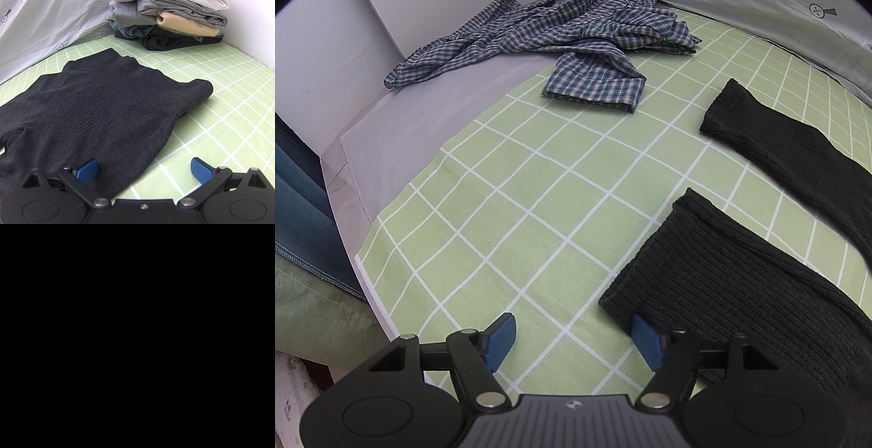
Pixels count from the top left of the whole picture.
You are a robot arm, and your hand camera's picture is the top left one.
Tell me the distance between the camera and the spot at (36, 134).
a. 7.0 inches
b. 14.9 inches
c. 21.6 inches
d. 10.2 inches
a. 7.0 inches
I'd like the distance from the camera to the black ribbed sweater at (95, 108).
a. 7.8 inches
b. 14.1 inches
c. 4.3 inches
d. 2.4 inches
a. 7.8 inches
Can you tell how far the green checked sheet at (242, 104) is from the camera?
a. 8.3 inches
b. 17.5 inches
a. 8.3 inches
What is the depth value of the spot at (42, 81)?
a. 23.0 inches
b. 10.8 inches
b. 10.8 inches
What distance separates the spot at (159, 62) from the camera?
a. 12.7 inches
b. 18.1 inches
a. 12.7 inches
Say whether the spot at (120, 144) sits closer to the lens than the spot at (108, 61) does.
a. No
b. Yes
b. Yes
Of the two, the spot at (26, 110) and the spot at (119, 118), which is closest to the camera?
a. the spot at (119, 118)
b. the spot at (26, 110)
a. the spot at (119, 118)
